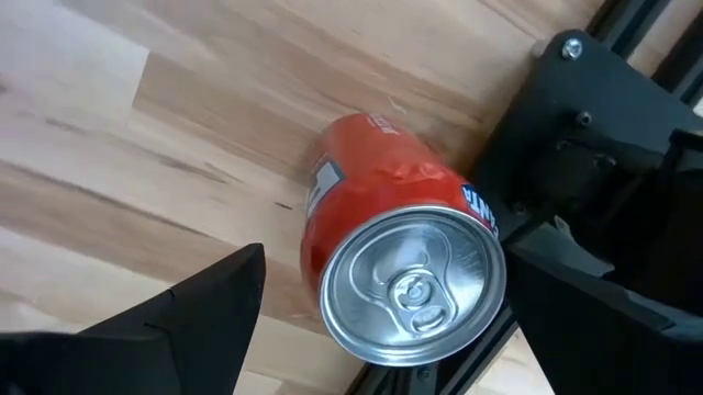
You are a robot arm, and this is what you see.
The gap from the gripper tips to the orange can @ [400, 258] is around 7 mm.
